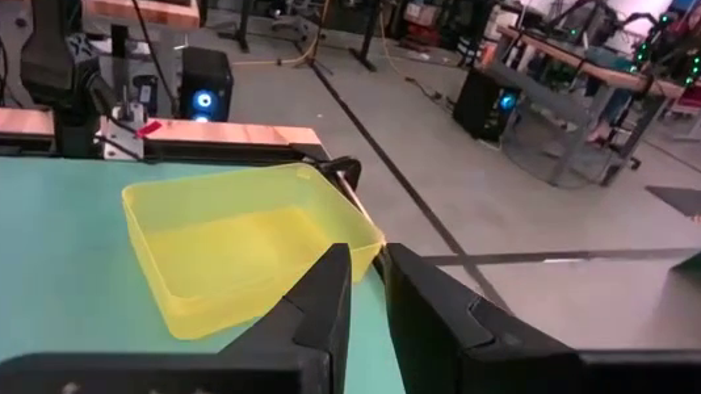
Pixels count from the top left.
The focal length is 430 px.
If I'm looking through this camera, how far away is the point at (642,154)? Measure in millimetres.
About 4189mm.
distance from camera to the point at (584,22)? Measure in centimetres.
About 353.4cm from the camera.
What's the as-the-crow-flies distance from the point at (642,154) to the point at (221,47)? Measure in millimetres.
roughly 4144mm
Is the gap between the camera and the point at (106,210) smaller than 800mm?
yes
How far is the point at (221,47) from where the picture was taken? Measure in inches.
154.3in, roughly.
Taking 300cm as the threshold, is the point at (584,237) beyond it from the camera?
no
